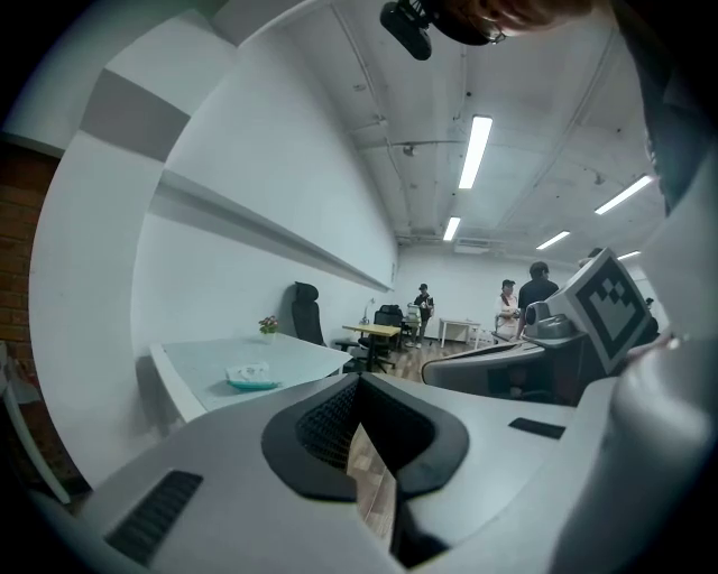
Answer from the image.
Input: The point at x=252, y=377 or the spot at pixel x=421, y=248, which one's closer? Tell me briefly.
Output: Pretty sure it's the point at x=252, y=377.
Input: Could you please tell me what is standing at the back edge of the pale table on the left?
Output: It is a small potted plant with reddish flowers.
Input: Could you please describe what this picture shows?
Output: This wide-angle view shows a white-walled room with long ceiling lights, tables, office chairs and several people, with pale gripper-like equipment and a black-and-white square marker in the foreground.
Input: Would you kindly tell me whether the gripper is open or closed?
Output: I can't tell for certain, because the gripper's fingertips aren't clearly visible in this view.
